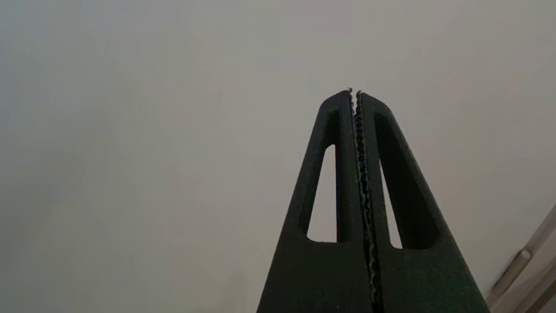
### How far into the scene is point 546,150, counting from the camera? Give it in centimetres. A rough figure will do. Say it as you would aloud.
forty-eight centimetres

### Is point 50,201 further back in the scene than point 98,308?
no

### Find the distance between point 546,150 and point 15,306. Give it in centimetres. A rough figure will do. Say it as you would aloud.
seventy centimetres

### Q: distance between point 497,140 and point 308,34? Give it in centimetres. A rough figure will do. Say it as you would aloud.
twenty-five centimetres

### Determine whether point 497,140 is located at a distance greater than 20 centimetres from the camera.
yes

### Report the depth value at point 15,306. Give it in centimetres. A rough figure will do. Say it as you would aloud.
sixty-five centimetres

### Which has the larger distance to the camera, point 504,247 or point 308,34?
point 504,247

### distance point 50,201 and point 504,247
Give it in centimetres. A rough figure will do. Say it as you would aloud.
fifty-nine centimetres

